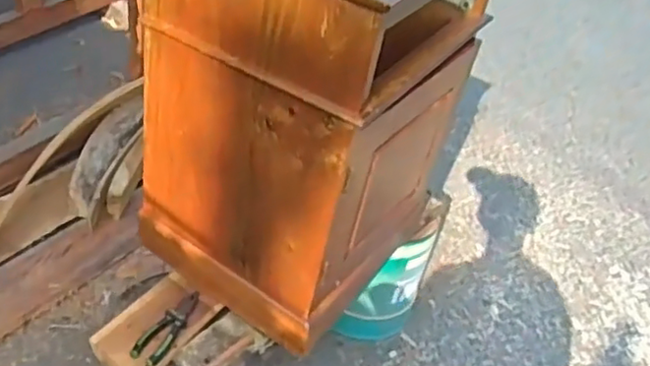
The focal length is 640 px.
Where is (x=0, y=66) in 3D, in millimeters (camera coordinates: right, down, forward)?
(-1313, -471, 2432)

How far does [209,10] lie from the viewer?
94.5cm

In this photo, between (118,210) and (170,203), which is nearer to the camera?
(170,203)

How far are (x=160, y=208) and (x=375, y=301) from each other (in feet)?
2.150

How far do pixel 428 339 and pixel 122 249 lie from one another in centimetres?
89.7

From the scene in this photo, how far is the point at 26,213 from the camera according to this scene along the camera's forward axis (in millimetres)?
1807

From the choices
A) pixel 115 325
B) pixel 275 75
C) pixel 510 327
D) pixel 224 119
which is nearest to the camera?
pixel 275 75

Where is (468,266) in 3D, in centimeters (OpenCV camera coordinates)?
(44.6, 26.1, 216.7)

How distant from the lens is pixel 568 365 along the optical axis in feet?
6.303

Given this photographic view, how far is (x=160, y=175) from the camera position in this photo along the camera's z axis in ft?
3.949

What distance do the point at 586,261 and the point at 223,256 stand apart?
5.003 ft

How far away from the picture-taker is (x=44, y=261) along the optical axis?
1.751 meters

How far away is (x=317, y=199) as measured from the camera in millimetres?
1015

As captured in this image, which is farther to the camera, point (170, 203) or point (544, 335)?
point (544, 335)

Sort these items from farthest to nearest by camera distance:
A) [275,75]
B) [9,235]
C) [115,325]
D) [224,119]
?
[9,235], [115,325], [224,119], [275,75]

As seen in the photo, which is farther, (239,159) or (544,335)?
(544,335)

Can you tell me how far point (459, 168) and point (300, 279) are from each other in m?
1.672

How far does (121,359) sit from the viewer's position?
3.711ft

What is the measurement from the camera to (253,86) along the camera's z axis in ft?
3.188

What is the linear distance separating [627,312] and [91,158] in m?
1.710

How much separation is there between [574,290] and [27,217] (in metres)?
1.709

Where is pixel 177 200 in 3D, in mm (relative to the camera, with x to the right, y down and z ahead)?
(-285, 33, 1216)

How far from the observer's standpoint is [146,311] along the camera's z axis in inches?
47.36
